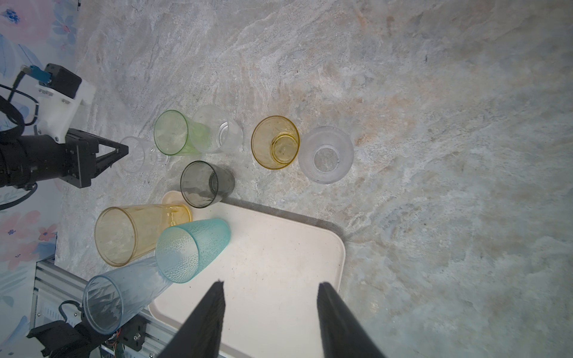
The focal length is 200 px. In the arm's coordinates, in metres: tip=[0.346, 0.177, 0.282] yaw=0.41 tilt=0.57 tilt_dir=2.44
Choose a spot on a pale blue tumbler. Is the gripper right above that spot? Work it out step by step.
Pale blue tumbler: at (192, 242)
Where the gripper would land: (317, 216)
Gap right in the picture ≈ -0.170 m
Gap up in the picture ≈ -0.028 m
Picture right, in the arm's axes = (cos(yaw), sin(yaw)) = (cos(0.41), sin(0.41)) = (0.917, 0.399)
Picture up, in the arm's axes = (-sin(yaw), cos(yaw)) = (-0.399, 0.917)
Move = gap right × picture right + gap up × picture up = -0.170 × (0.917, 0.399) + (-0.028) × (-0.399, 0.917) = (-0.145, -0.094) m
Goal = tip + move = (0.346, 0.177) + (-0.145, -0.094) = (0.201, 0.083) m
Length of the move = √((-0.145)² + (-0.094)²) = 0.173 m
Lined up (within 0.02 m)? 0.173 ≥ 0.02, so no
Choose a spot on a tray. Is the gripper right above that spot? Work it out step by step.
Tray: at (281, 255)
Where the gripper would land: (317, 216)
Gap right in the picture ≈ -0.066 m
Gap up in the picture ≈ -0.071 m
Picture right, in the arm's axes = (cos(yaw), sin(yaw)) = (cos(0.41), sin(0.41)) = (0.917, 0.399)
Picture up, in the arm's axes = (-sin(yaw), cos(yaw)) = (-0.399, 0.917)
Move = gap right × picture right + gap up × picture up = -0.066 × (0.917, 0.399) + (-0.071) × (-0.399, 0.917) = (-0.032, -0.091) m
Goal = tip + move = (0.346, 0.177) + (-0.032, -0.091) = (0.314, 0.086) m
Length of the move = √((-0.032)² + (-0.091)²) = 0.096 m
Lined up (within 0.02 m)? 0.096 ≥ 0.02, so no
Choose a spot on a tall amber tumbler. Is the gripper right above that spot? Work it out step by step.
Tall amber tumbler: at (130, 228)
Where the gripper would land: (317, 216)
Gap right in the picture ≈ -0.261 m
Gap up in the picture ≈ -0.010 m
Picture right, in the arm's axes = (cos(yaw), sin(yaw)) = (cos(0.41), sin(0.41)) = (0.917, 0.399)
Picture up, in the arm's axes = (-sin(yaw), cos(yaw)) = (-0.399, 0.917)
Move = gap right × picture right + gap up × picture up = -0.261 × (0.917, 0.399) + (-0.010) × (-0.399, 0.917) = (-0.235, -0.113) m
Goal = tip + move = (0.346, 0.177) + (-0.235, -0.113) = (0.111, 0.064) m
Length of the move = √((-0.235)² + (-0.113)²) = 0.261 m
Lined up (within 0.02 m)? 0.261 ≥ 0.02, so no
